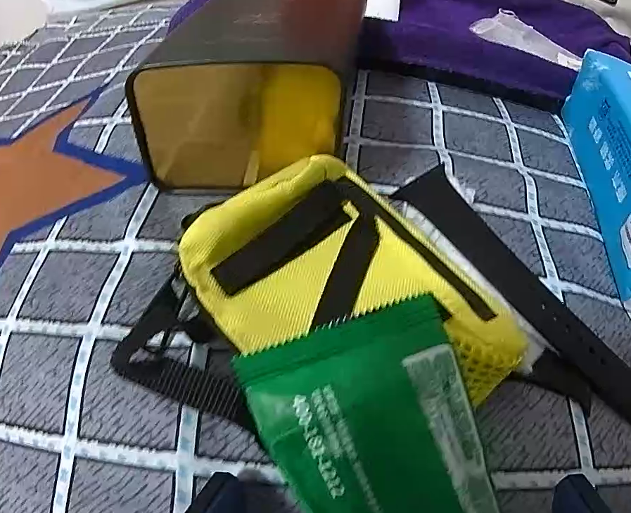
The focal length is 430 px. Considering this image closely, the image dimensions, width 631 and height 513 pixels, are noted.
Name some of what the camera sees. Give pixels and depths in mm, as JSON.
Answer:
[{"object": "yellow pouch", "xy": [338, 269], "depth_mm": 139}, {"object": "black strap", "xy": [548, 310], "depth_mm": 141}, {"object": "dark tin box", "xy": [245, 83], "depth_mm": 141}, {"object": "dark green wet-wipe pack", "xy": [400, 500], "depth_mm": 89}]

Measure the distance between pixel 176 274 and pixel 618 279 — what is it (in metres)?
0.179

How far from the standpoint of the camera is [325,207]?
14.7 cm

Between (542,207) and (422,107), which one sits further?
(422,107)

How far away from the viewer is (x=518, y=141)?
21.8 cm

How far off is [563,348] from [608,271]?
6.2 centimetres

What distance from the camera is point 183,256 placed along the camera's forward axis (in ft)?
0.436

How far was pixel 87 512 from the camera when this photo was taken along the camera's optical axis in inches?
3.94

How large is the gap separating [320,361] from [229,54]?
107 millimetres

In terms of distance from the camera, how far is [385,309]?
0.111 metres

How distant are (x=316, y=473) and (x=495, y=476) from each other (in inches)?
2.31

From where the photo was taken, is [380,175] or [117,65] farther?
[117,65]

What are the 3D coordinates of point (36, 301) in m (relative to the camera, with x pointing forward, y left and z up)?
(0.146, 0.112, -0.010)

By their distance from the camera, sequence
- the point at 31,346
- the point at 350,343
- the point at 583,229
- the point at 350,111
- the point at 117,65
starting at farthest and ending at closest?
the point at 117,65 > the point at 350,111 > the point at 583,229 > the point at 31,346 > the point at 350,343

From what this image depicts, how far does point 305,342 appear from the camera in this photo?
0.347ft

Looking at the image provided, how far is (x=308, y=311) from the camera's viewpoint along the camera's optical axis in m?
0.130

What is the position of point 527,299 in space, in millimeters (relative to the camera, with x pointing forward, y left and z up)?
(142, -76, -13)

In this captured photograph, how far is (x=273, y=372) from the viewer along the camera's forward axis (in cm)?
10.3
